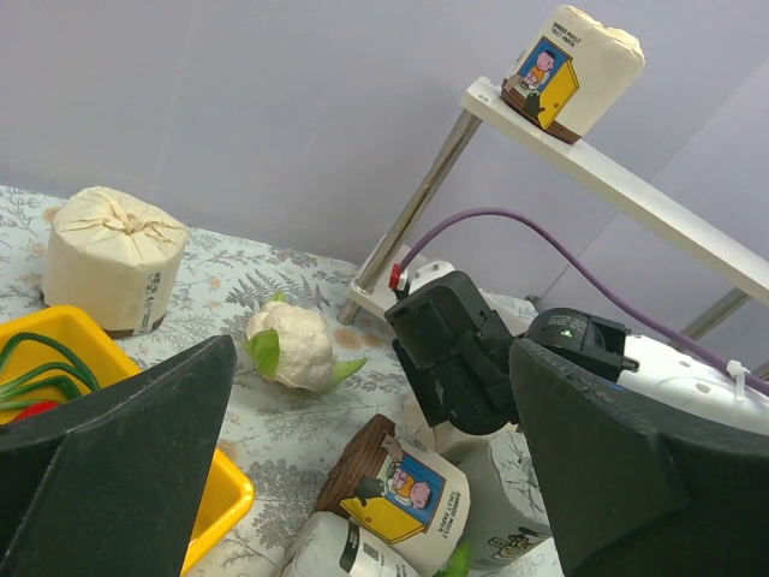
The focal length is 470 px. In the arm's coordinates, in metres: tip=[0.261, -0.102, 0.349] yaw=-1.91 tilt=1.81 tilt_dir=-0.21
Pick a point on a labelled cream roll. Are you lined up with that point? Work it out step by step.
Labelled cream roll: pixel (115, 249)
Where the gripper would land if lowered vertically: below the picture
Error right in the picture ≈ -0.155 m
Error up in the picture ≈ 0.256 m
Picture right, in the arm's axes = (cos(yaw), sin(yaw)) = (cos(-1.91), sin(-1.91)) = (-0.333, -0.943)
Picture up, in the arm's axes = (-sin(yaw), cos(yaw)) = (0.943, -0.333)
Move = error right · picture right + error up · picture up = -0.155 · (-0.333, -0.943) + 0.256 · (0.943, -0.333) = (0.293, 0.061) m
New position = tip + move = (0.261, -0.102) + (0.293, 0.061) = (0.554, -0.041) m
Distance to move = √(0.293² + 0.061²) = 0.299 m
Lined up (within 0.02 m)? 0.299 ≥ 0.02, so no
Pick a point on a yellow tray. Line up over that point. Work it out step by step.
Yellow tray: pixel (228, 493)
Where the gripper would land if lowered vertically: below the picture
Error right in the picture ≈ 0.014 m
Error up in the picture ≈ 0.102 m
Picture right, in the arm's axes = (cos(yaw), sin(yaw)) = (cos(-1.91), sin(-1.91)) = (-0.333, -0.943)
Picture up, in the arm's axes = (-sin(yaw), cos(yaw)) = (0.943, -0.333)
Move = error right · picture right + error up · picture up = 0.014 · (-0.333, -0.943) + 0.102 · (0.943, -0.333) = (0.092, -0.047) m
New position = tip + move = (0.261, -0.102) + (0.092, -0.047) = (0.353, -0.149) m
Distance to move = √(0.092² + (-0.047)²) = 0.103 m
Lined up already (within 0.02 m)? 0.103 ≥ 0.02, so no
